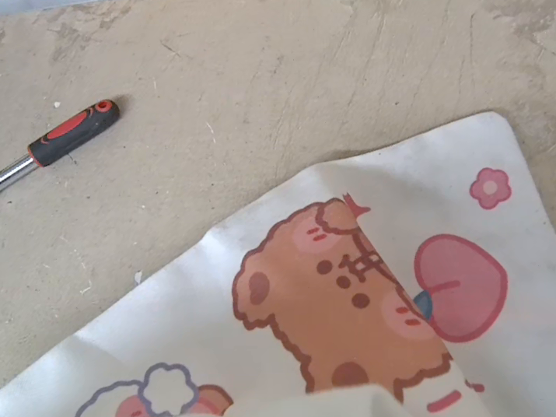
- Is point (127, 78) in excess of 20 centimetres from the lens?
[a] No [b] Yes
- b
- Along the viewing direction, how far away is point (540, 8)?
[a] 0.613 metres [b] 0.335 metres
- b
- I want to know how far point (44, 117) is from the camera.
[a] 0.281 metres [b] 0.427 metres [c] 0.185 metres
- b
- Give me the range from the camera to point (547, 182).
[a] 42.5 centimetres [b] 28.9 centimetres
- b
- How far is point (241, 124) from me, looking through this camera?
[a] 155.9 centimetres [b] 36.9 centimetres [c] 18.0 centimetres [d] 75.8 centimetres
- b
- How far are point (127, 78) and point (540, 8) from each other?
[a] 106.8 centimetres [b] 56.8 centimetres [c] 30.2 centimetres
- c
